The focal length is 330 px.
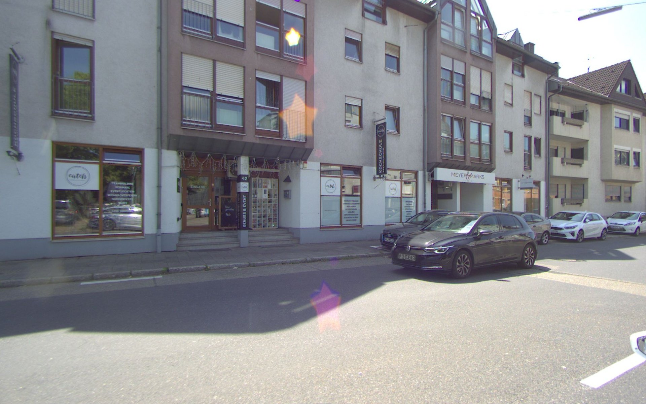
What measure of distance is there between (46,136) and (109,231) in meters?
2.88

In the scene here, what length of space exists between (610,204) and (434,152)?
2142 centimetres

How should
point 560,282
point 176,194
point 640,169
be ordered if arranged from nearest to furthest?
point 560,282
point 176,194
point 640,169

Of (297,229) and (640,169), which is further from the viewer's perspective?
(640,169)

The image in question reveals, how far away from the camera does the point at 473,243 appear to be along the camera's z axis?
7.57 metres

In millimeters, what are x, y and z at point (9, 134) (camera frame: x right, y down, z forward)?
(-8032, -1706, 8428)

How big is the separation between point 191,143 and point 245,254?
3.95m

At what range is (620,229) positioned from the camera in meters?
20.5

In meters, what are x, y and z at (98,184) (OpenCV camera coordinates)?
(-6.57, -0.54, 9.59)

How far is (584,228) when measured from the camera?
1679cm

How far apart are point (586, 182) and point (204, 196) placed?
28.0 metres

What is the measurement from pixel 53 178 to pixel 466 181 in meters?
19.3

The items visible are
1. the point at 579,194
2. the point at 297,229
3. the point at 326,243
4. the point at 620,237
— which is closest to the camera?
the point at 326,243

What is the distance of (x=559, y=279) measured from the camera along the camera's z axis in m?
6.94

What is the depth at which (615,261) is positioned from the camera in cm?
929

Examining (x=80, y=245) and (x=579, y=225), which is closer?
(x=80, y=245)

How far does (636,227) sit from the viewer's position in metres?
20.7

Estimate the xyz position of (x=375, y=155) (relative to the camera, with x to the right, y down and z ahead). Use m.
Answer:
(2.21, -2.10, 14.65)

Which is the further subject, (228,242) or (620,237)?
(620,237)

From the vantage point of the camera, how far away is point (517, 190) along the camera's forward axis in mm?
21462

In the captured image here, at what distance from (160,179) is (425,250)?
8104 mm

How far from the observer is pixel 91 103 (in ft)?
30.7

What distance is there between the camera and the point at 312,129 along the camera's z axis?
43.7 ft
